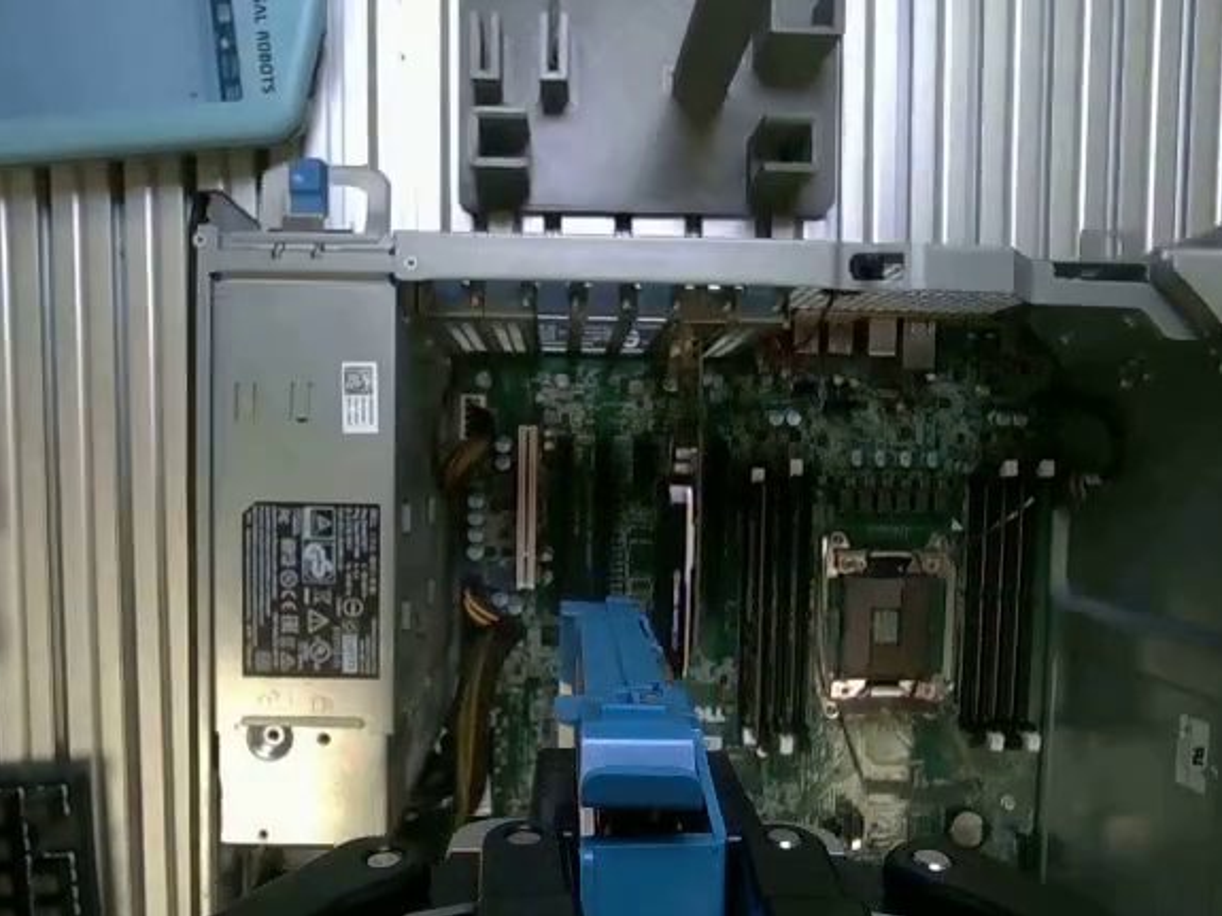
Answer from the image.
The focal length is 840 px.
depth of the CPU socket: 457 mm
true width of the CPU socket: 73 mm
